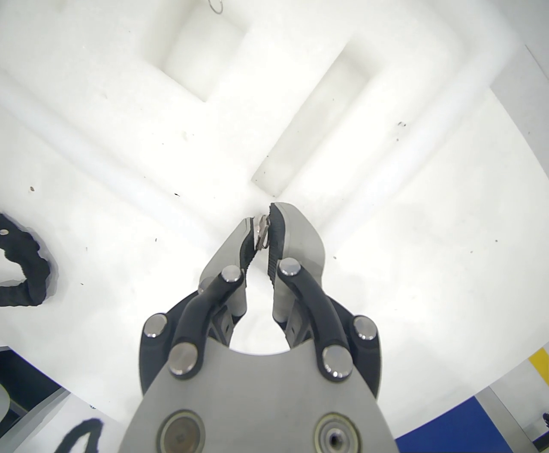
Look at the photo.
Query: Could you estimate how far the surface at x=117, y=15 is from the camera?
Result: 10.8 cm
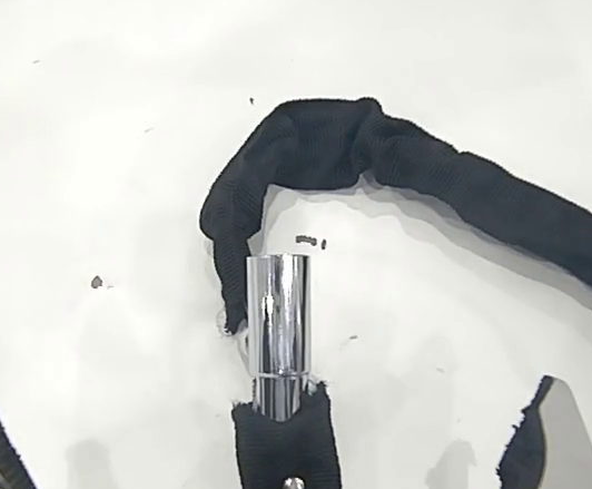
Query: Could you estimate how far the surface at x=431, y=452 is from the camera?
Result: 16.2 cm
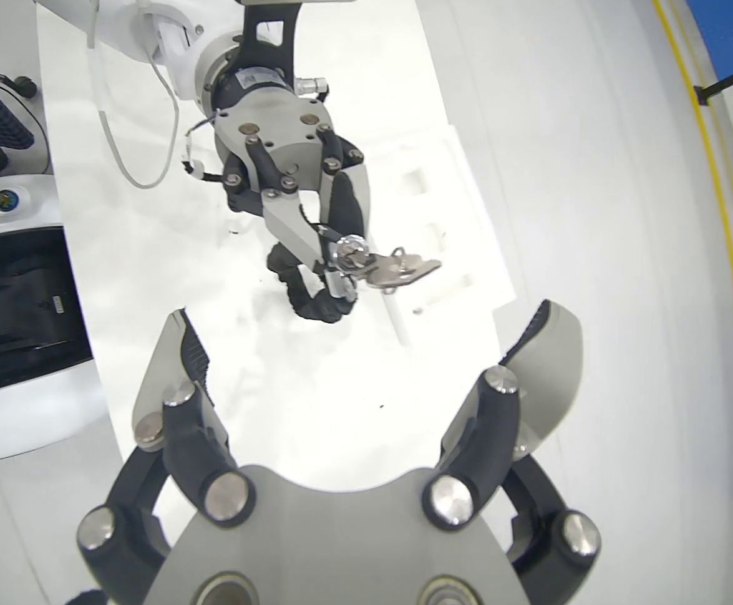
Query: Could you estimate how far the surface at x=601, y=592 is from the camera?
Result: 143.0 cm
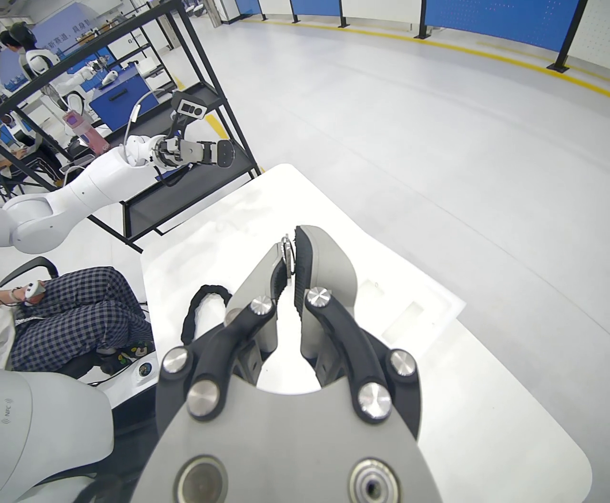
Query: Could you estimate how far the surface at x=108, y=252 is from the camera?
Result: 176.5 cm
